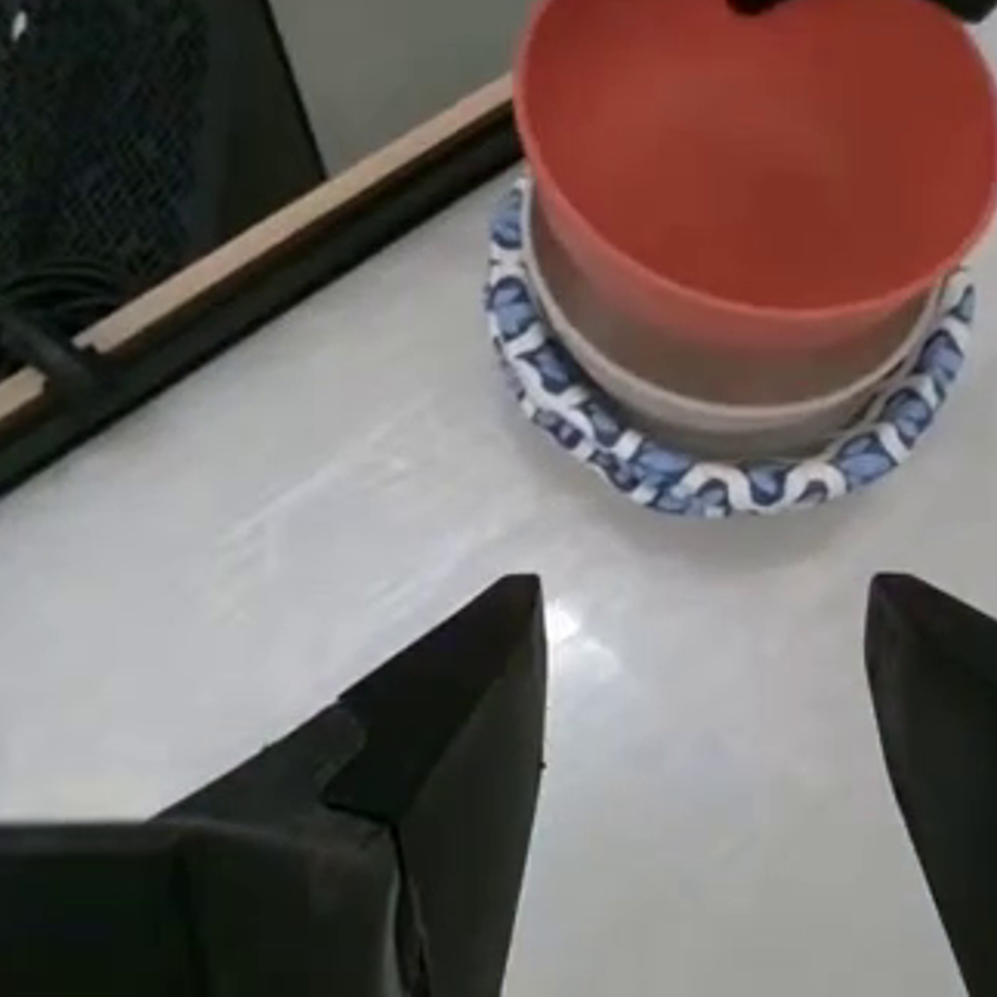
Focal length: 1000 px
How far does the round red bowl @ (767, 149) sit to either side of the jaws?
43 mm right

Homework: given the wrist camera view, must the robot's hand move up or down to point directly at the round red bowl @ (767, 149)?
up

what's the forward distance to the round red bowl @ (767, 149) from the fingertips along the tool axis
274 mm

